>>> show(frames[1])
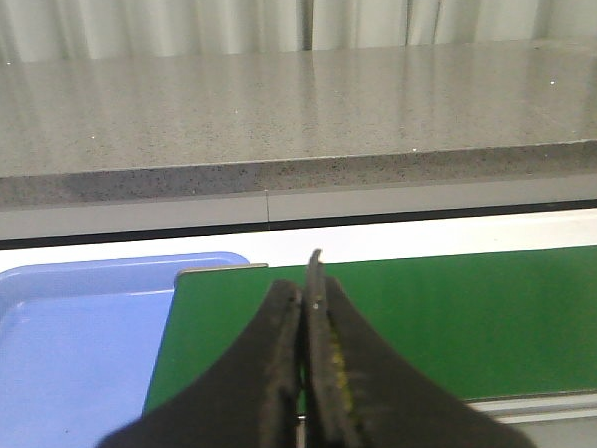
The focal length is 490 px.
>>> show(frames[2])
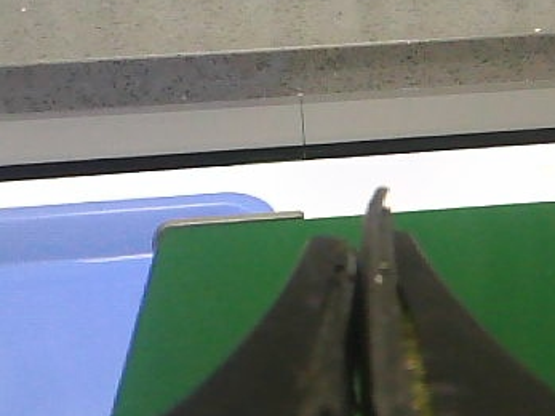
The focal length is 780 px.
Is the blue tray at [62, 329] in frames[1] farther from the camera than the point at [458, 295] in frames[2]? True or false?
true
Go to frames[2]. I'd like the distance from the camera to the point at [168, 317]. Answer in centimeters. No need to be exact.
38 centimetres
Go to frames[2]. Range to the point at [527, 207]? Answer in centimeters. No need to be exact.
42 centimetres
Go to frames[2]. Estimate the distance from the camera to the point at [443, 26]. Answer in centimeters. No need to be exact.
57 centimetres
